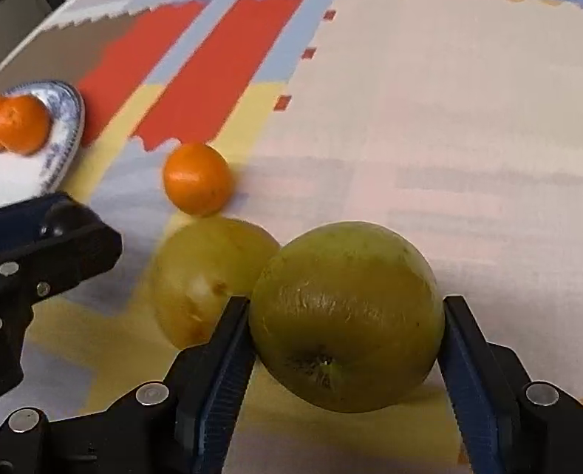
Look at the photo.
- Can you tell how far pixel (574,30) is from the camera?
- Roughly 235 mm.
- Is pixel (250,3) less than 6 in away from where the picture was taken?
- no
